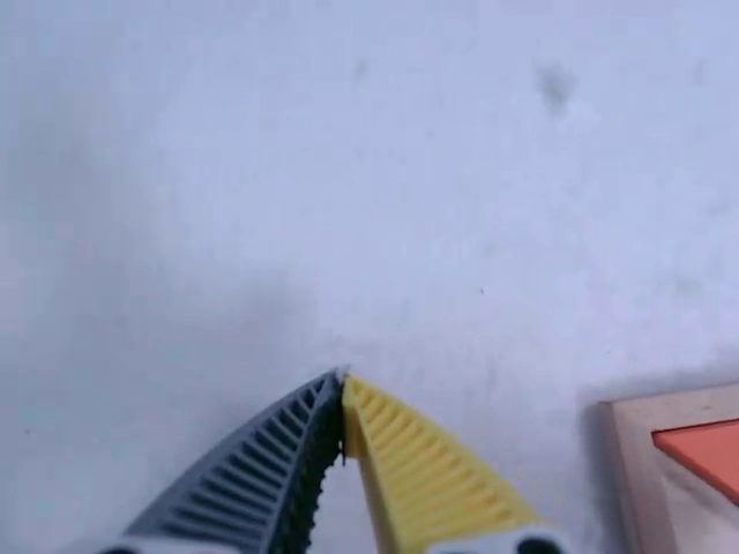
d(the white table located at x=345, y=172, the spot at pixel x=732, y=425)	138 mm
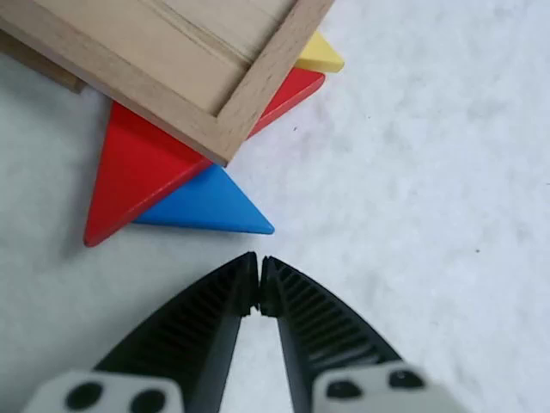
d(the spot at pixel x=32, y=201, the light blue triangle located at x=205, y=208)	52 mm
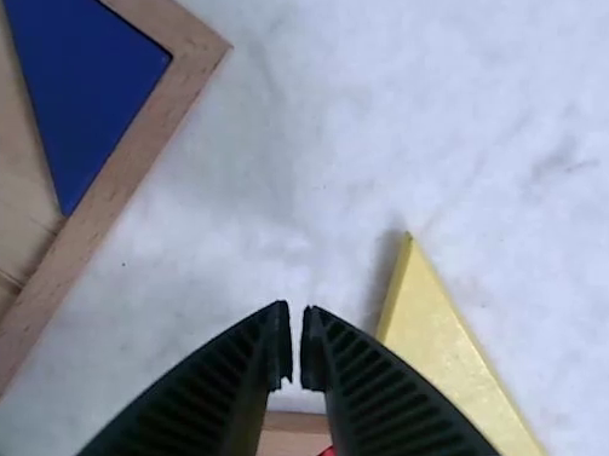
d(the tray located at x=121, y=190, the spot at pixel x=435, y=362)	91 mm
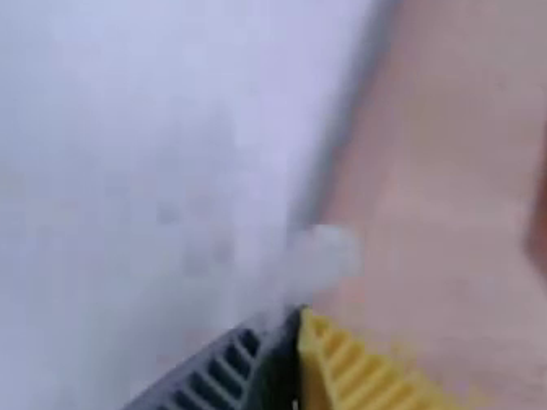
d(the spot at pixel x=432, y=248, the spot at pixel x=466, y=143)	22 mm
